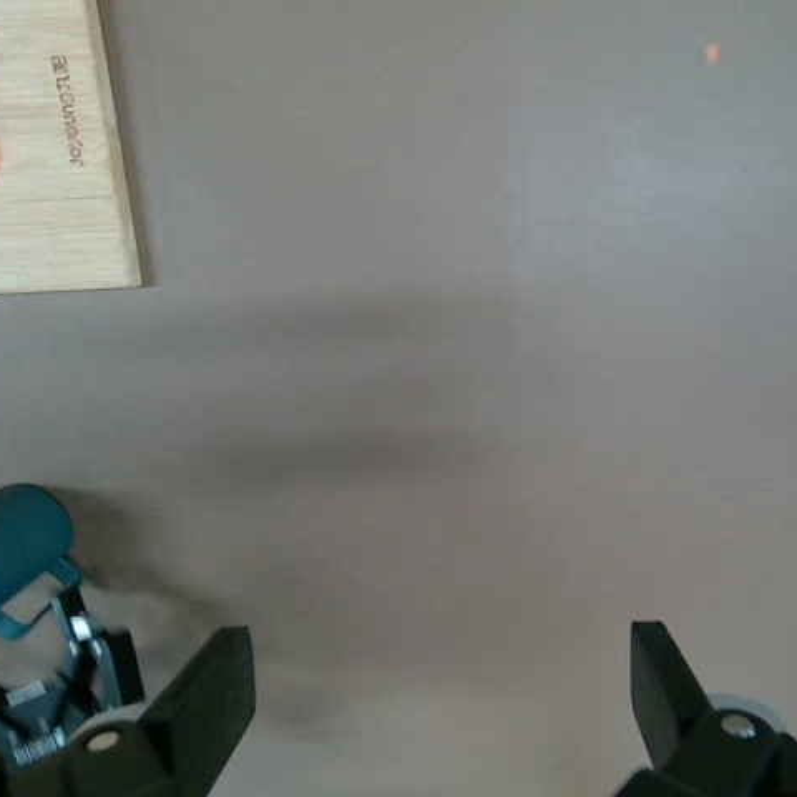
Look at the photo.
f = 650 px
Q: sideways and vertical correction to aim the gripper at the rectangular bamboo cutting board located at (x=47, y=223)?
[1] left 11.6 inches and up 5.9 inches
[2] right 11.6 inches and down 5.9 inches
[3] left 11.6 inches and down 5.9 inches
[4] right 11.6 inches and up 5.9 inches
A: [1] left 11.6 inches and up 5.9 inches
Q: Is the dark teal cylindrical mug leftward or rightward of the gripper?
[1] right
[2] left
A: [2] left
Q: Please estimate how far the rectangular bamboo cutting board lies ahead of the gripper tips along its pointing axis.
[1] 23.4 inches
[2] 12.0 inches
A: [2] 12.0 inches
Q: Where along the depth axis is the dark teal cylindrical mug, counting from the camera?
[1] 12.0 inches
[2] 5.3 inches
[3] 18.0 inches
[4] 8.0 inches
A: [3] 18.0 inches
